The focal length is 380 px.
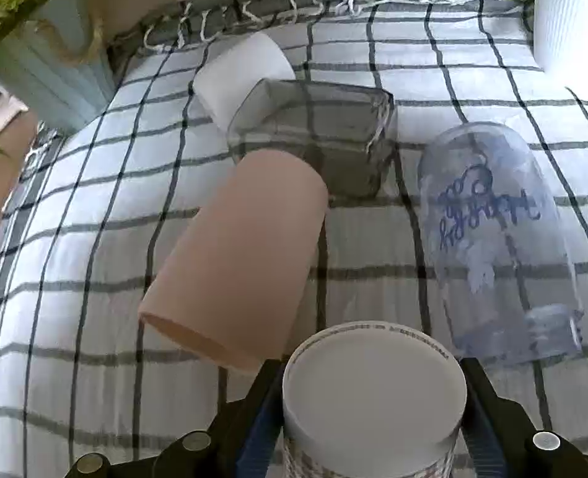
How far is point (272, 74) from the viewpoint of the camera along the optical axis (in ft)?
0.86

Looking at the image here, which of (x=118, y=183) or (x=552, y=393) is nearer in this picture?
(x=552, y=393)

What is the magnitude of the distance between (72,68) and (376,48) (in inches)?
12.46

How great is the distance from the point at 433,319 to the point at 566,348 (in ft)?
0.25

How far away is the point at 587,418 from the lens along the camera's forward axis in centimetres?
14.0

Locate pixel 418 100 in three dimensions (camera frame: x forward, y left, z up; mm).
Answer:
(287, -97, 115)

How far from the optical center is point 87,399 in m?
0.21

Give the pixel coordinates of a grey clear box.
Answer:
(321,135)

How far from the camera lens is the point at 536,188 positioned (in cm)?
14.8

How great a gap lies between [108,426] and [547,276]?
0.845 ft

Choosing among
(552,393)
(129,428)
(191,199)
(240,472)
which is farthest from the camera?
(191,199)

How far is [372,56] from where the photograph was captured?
0.33m

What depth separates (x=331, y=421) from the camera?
0.282ft

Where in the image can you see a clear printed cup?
[495,240]

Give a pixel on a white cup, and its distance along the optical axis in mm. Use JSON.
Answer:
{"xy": [241, 76], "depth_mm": 261}

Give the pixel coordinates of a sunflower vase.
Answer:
[49, 67]

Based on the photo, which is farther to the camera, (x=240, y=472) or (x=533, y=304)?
(x=533, y=304)

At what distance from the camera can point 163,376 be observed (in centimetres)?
21.2

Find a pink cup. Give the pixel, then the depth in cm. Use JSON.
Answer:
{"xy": [241, 253], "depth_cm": 16.8}

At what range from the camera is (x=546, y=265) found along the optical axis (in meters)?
0.13

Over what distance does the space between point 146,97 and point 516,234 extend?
1.261 feet

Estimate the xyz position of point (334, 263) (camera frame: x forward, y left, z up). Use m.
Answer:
(0.225, -0.024, -0.014)
